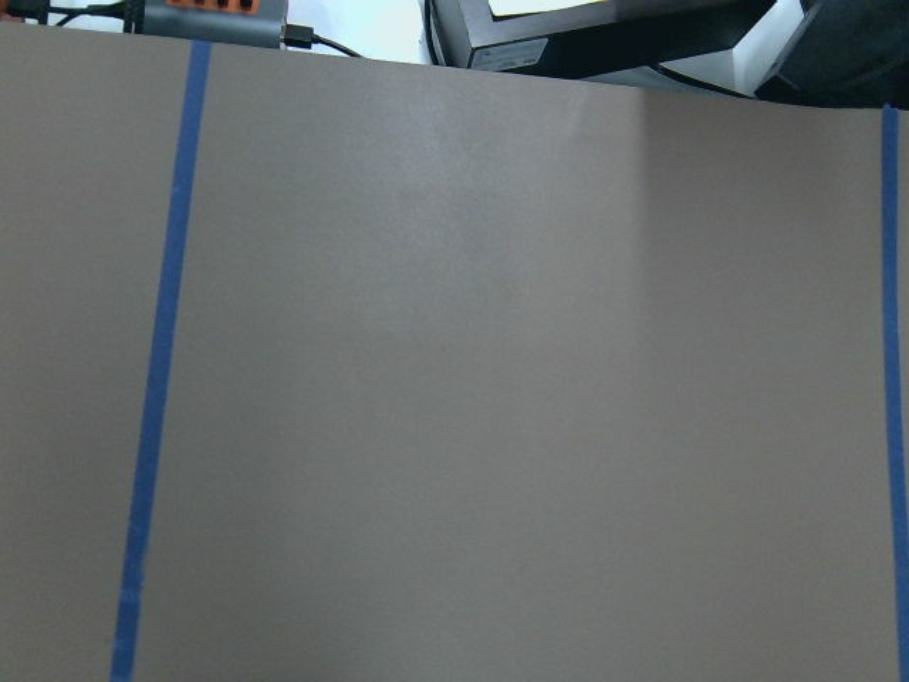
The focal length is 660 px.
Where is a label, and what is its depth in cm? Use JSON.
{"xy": [500, 57], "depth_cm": 43.8}
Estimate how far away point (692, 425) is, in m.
0.36
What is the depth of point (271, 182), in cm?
34.6
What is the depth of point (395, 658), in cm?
31.8
